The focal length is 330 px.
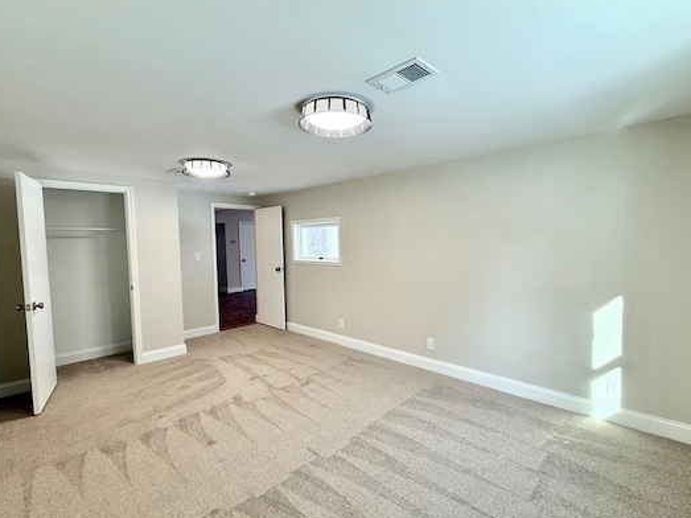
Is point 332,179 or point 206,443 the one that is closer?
point 206,443

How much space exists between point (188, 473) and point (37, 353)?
6.37 feet

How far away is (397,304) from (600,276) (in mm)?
2059

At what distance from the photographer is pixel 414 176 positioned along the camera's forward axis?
3700 millimetres

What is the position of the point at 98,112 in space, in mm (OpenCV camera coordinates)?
(-1523, -906, 2151)

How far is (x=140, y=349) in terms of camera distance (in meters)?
4.13

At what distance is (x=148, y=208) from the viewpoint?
4.19 m

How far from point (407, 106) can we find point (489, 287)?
196cm

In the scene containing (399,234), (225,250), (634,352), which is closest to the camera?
(634,352)

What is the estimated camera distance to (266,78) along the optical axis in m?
1.69

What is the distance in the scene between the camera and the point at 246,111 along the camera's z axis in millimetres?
2097

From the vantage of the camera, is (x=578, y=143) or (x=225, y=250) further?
(x=225, y=250)

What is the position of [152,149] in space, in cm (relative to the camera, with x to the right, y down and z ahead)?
(-164, -94, 295)

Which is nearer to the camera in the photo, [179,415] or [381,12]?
[381,12]

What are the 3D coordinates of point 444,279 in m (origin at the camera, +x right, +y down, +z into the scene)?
(1.08, 0.22, 3.49)

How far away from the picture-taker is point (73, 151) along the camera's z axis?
3033mm

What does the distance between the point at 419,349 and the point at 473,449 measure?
1541 millimetres

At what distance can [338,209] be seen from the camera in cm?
459

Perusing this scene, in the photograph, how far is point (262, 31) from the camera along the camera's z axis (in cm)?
132

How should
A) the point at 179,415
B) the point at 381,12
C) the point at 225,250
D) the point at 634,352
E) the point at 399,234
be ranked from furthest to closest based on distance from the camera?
the point at 225,250 → the point at 399,234 → the point at 179,415 → the point at 634,352 → the point at 381,12

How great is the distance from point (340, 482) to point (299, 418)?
32.4 inches

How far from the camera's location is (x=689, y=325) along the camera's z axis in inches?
84.7

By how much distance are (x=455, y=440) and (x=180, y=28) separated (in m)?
2.84
